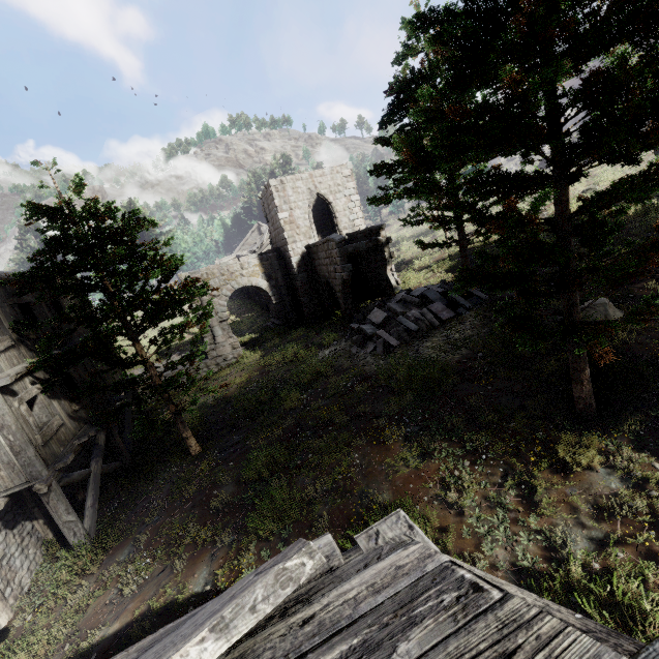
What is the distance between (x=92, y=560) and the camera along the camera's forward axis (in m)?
8.97

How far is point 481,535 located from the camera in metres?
5.58

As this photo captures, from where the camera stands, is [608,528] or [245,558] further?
[245,558]

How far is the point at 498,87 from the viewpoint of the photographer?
6497 mm

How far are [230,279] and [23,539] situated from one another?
55.4 feet

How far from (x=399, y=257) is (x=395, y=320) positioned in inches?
668

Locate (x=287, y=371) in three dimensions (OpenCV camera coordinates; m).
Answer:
(-2.13, 2.11, 16.61)

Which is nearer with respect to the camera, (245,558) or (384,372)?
(245,558)

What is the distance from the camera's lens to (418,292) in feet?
51.7

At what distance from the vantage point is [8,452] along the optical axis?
8.45 meters

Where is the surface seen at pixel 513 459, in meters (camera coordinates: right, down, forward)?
(3.66, 2.59, 6.60)

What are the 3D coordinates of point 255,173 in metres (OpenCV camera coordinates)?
(-12.73, -26.76, 56.51)

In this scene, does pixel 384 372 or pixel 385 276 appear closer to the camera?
pixel 384 372

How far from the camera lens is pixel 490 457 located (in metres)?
6.82

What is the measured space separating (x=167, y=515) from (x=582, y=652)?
36.3 ft

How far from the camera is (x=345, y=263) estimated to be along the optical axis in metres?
17.7

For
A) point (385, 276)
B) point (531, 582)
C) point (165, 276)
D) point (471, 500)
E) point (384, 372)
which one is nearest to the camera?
point (531, 582)

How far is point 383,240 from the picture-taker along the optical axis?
19.3m

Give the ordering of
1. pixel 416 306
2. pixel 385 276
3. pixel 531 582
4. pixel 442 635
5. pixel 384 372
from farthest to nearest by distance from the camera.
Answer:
pixel 385 276 > pixel 416 306 > pixel 384 372 > pixel 531 582 > pixel 442 635

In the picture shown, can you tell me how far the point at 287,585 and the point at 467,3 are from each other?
309 inches

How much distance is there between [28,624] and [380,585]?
38.4ft

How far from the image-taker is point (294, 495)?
25.9 ft

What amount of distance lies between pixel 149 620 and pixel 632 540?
27.3 feet
